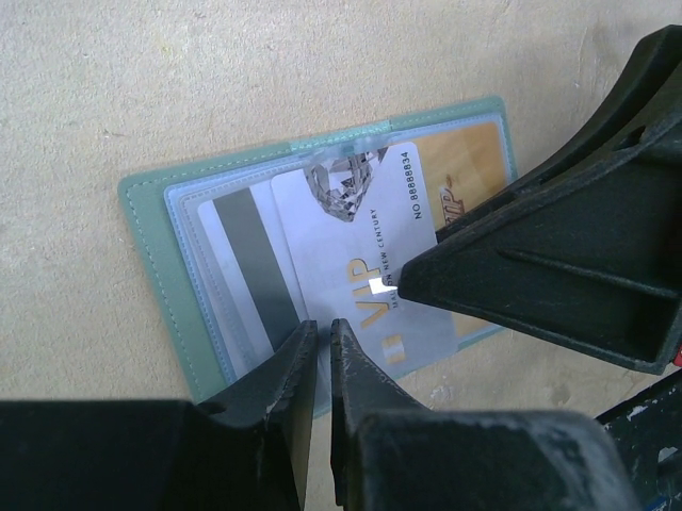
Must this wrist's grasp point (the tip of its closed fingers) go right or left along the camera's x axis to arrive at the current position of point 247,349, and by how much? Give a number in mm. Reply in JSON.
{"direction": "left", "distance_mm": 27}

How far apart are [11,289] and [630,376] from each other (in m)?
0.29

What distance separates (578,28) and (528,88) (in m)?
0.05

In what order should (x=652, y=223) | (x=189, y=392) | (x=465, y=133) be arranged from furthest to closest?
(x=465, y=133), (x=189, y=392), (x=652, y=223)

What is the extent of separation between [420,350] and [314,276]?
5.7 cm

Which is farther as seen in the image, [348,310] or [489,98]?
[489,98]

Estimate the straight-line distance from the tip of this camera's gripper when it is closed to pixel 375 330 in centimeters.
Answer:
2.4

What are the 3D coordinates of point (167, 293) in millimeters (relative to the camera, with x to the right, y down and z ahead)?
(-60, 12, 140)

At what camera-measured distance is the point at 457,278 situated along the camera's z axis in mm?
139

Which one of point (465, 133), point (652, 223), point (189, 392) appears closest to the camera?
point (652, 223)

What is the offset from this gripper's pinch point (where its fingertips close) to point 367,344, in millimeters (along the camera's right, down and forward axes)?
(16, 8, 12)

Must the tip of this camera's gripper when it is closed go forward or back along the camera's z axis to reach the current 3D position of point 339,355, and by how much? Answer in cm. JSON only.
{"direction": "back", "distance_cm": 4.3}

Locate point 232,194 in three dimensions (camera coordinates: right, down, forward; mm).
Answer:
(-39, -22, 143)

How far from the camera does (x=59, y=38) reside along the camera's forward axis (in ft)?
0.41

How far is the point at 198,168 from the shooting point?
14.1 cm

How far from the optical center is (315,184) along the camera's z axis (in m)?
0.15

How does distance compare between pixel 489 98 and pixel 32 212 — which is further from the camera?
pixel 489 98

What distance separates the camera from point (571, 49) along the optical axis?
0.664ft

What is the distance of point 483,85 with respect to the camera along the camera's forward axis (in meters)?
0.18

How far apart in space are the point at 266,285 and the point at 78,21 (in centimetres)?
10.1

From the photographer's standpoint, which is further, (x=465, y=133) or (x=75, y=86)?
(x=465, y=133)

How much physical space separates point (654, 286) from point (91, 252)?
6.67 inches

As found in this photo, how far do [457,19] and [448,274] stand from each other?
0.12m

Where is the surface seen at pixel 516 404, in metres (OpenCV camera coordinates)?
(0.084, 0.071, 0.203)

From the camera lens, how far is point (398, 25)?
16.6 cm

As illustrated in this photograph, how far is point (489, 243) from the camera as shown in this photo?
0.13m

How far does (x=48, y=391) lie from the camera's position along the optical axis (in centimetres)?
12.9
